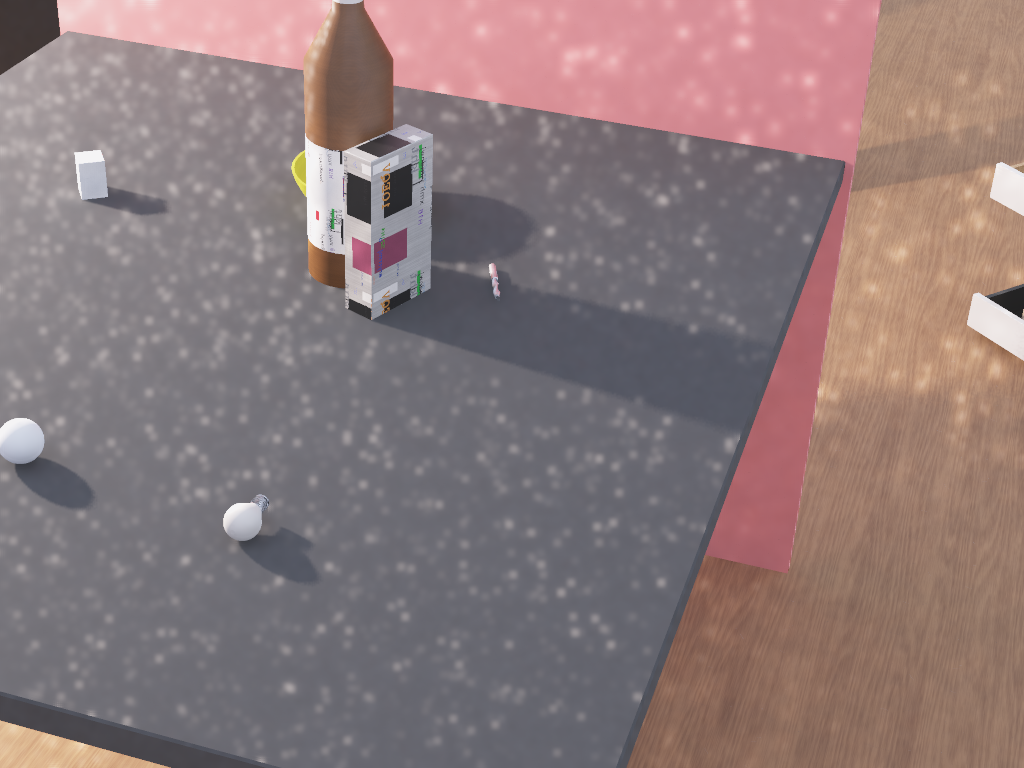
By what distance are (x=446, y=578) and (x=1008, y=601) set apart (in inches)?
49.72

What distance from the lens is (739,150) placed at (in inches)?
83.03

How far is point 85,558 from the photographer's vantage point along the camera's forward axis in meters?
1.395

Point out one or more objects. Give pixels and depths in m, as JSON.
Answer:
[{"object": "bulb", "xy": [245, 518], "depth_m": 1.405}, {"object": "ball", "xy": [21, 441], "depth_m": 1.476}]

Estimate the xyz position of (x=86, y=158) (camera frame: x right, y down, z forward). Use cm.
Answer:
(-47.1, -25.0, 191.4)

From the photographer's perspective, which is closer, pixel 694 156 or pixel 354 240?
pixel 354 240

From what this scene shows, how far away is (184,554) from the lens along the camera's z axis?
140.5 cm

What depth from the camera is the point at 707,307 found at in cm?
178.1

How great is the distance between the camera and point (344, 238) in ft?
5.746

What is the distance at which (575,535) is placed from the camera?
144.8cm

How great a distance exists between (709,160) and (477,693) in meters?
0.979

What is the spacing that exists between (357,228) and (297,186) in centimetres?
31.4

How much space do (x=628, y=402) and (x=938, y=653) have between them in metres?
0.890

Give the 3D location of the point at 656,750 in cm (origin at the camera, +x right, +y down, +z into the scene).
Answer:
(17.8, 45.2, 213.1)

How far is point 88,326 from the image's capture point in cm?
169.9

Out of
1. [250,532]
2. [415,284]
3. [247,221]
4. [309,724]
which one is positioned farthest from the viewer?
[247,221]

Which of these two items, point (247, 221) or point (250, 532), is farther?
point (247, 221)

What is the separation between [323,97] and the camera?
167.5 cm
